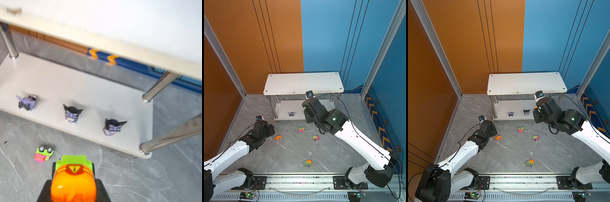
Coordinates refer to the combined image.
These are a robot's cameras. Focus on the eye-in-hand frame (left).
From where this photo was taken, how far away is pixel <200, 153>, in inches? 21.3 inches
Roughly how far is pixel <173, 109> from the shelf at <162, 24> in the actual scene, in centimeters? 47.7 centimeters
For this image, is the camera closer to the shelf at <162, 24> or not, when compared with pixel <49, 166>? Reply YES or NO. YES
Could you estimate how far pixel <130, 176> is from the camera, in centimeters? 44.0 centimeters
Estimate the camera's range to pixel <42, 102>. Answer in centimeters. 39.8 centimeters
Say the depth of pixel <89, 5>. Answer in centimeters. 16.8 centimeters
